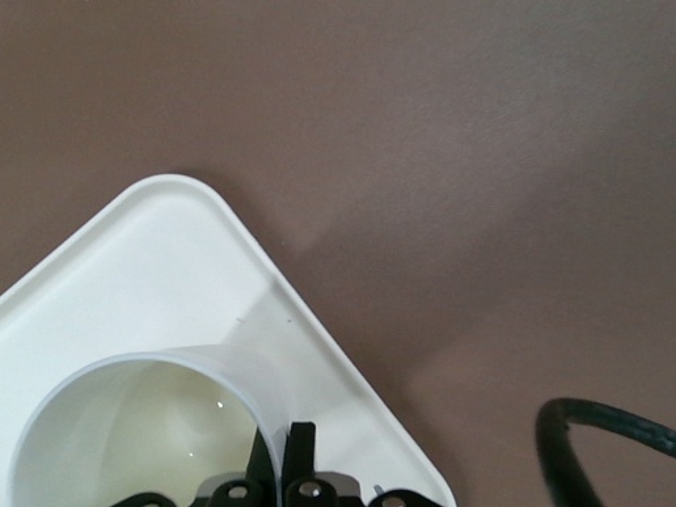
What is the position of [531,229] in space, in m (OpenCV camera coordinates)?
(0.089, -0.011, 0.236)

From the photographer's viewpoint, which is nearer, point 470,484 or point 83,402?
point 83,402

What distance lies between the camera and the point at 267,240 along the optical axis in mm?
241

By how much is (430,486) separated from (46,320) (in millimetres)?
200

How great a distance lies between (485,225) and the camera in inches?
9.33

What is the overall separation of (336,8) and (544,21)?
97mm

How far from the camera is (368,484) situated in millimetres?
234

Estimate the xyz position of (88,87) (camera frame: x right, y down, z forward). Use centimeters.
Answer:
(-12.3, -8.2, 24.6)

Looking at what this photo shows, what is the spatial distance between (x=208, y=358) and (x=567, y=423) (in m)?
0.163

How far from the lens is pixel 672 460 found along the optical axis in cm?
23.1

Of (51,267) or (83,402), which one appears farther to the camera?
(51,267)

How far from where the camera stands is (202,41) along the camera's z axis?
0.244 meters

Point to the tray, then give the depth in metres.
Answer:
[159,262], 0.238 metres

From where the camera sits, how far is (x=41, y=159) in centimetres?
24.6

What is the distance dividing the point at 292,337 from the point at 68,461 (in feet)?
0.342

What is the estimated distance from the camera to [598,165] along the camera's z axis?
0.235 metres

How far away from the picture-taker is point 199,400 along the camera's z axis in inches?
8.90
